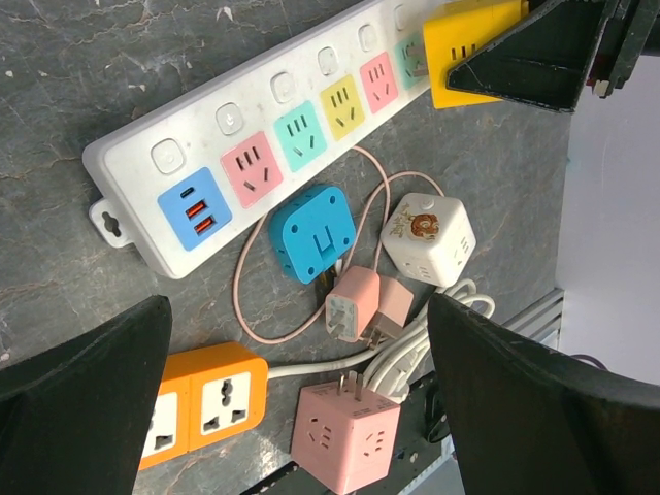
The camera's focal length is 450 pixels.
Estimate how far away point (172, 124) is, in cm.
22.0
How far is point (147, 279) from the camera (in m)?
0.26
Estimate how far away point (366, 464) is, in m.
0.33
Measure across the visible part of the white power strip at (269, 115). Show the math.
Actual span: about 7.9 cm
Opposite edges: (243, 64), (305, 182)
Span in the image = sqrt((305 - 243)^2 + (182 - 64)^2) = 133 px
